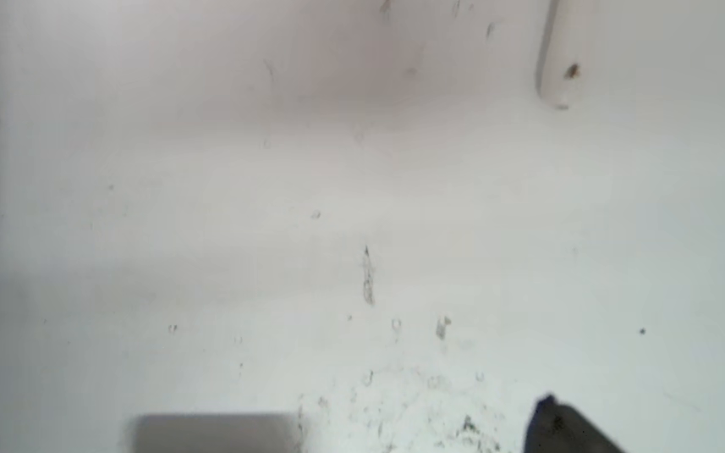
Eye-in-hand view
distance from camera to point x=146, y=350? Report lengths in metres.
0.239 metres
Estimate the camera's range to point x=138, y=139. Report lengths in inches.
9.5 inches
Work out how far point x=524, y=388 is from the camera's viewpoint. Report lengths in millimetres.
246 millimetres
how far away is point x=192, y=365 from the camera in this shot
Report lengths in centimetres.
24.0 centimetres
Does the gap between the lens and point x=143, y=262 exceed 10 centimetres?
Yes
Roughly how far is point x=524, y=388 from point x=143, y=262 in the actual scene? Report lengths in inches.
6.2 inches
